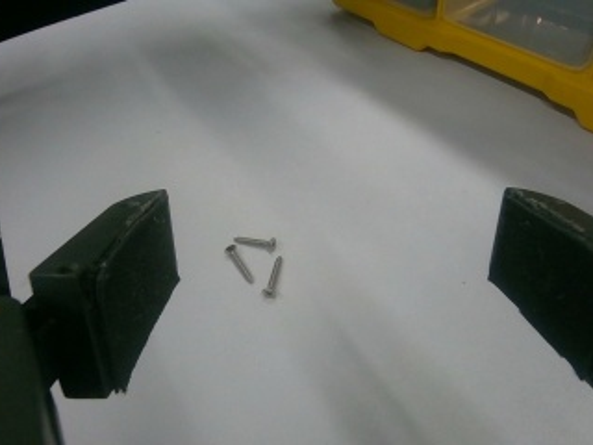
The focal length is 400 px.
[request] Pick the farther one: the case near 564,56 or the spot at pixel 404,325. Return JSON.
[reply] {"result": "case near 564,56"}
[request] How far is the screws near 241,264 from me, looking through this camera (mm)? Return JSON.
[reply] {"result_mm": 208}
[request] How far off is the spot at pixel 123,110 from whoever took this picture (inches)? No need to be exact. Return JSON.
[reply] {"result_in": 13}
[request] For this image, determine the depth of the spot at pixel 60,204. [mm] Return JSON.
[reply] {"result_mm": 267}
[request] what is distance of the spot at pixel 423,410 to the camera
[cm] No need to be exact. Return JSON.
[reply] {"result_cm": 15}
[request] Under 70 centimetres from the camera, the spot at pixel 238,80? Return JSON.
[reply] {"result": true}
